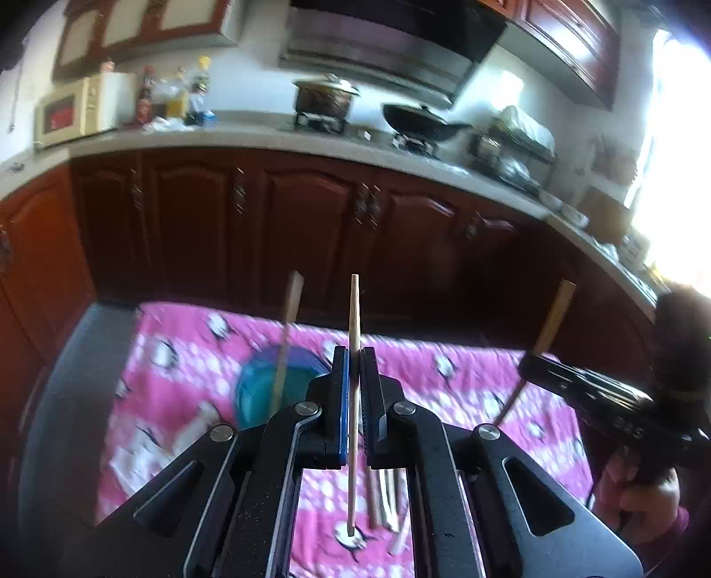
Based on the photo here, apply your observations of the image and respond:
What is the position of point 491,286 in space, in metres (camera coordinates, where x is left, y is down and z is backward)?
(-0.645, -0.021, -1.154)

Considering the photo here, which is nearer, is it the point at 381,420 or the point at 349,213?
the point at 381,420

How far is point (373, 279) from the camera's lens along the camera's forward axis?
1052 millimetres

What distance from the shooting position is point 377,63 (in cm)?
91.6

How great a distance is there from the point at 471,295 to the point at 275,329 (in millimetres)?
1011

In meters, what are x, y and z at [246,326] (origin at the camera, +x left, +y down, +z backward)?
(0.163, 0.056, -0.403)

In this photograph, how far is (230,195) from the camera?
767 millimetres

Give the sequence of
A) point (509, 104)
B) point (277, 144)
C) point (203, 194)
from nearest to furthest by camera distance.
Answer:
point (277, 144) < point (203, 194) < point (509, 104)

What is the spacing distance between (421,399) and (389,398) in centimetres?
36.9

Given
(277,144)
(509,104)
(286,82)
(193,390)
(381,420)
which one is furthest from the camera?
(509,104)

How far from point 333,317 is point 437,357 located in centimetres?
74.9

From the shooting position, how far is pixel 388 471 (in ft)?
1.034

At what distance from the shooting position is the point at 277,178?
76.1cm

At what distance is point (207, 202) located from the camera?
764 millimetres

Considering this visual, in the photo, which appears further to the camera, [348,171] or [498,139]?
[498,139]

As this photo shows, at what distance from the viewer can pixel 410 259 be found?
1016 millimetres

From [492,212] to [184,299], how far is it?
1279 millimetres

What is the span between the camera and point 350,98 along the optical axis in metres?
0.803

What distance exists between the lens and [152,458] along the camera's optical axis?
0.220 m

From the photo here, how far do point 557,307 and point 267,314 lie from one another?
107.3 centimetres

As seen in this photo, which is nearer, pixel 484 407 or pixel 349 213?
pixel 484 407

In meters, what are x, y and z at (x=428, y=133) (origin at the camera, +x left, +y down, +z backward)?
(-0.285, -0.585, -0.870)

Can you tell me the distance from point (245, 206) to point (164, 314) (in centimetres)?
52.2
